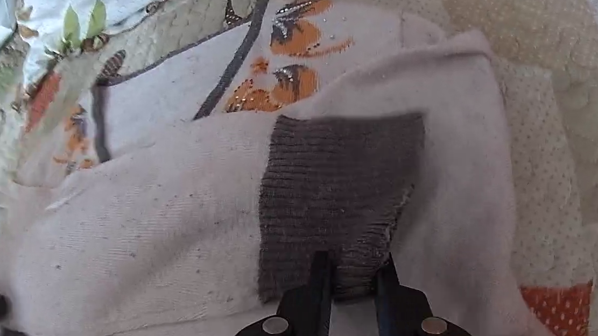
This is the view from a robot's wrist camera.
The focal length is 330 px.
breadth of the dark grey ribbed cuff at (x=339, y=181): 5.8 cm
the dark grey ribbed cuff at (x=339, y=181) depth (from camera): 13.1 cm
